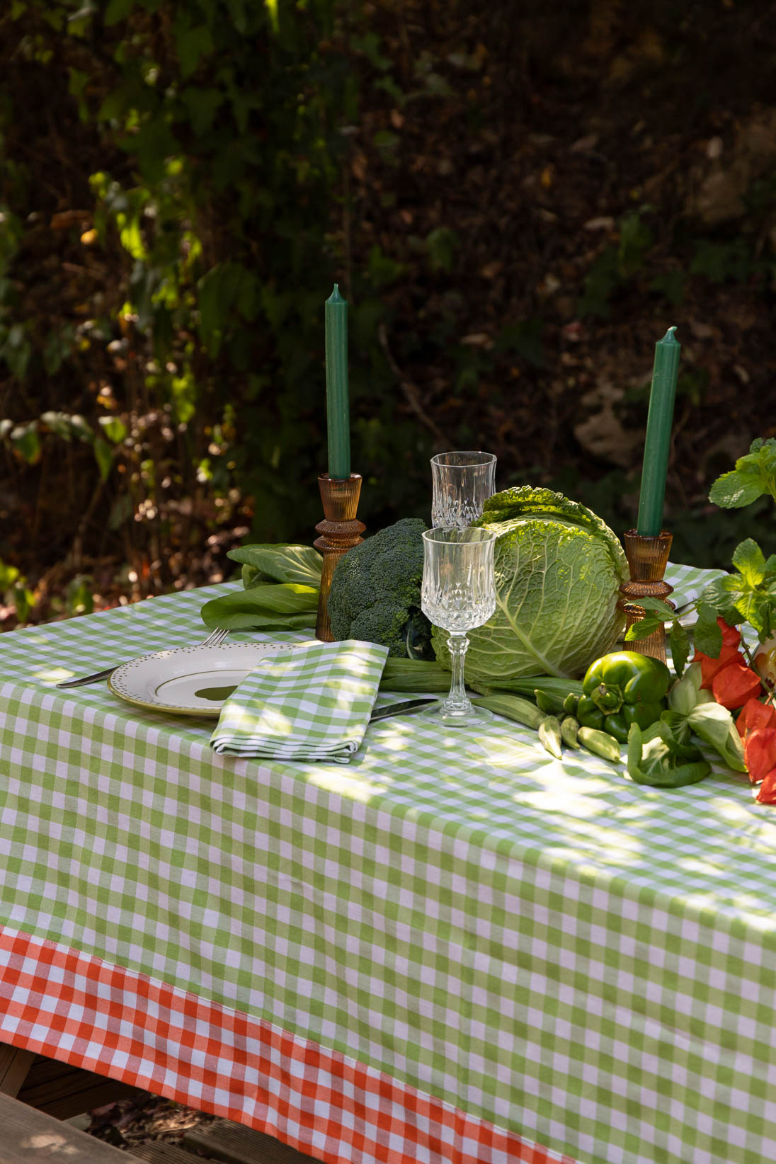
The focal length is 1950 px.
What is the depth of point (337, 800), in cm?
162.5
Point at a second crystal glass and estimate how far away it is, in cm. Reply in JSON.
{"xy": [457, 607], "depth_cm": 171.9}
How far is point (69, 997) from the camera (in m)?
1.792
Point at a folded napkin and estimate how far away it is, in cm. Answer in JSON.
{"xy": [304, 702], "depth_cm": 174.4}
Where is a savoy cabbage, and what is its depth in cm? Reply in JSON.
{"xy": [544, 590], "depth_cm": 179.2}
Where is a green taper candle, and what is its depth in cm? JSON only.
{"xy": [658, 437], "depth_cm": 177.6}
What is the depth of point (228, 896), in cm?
171.2
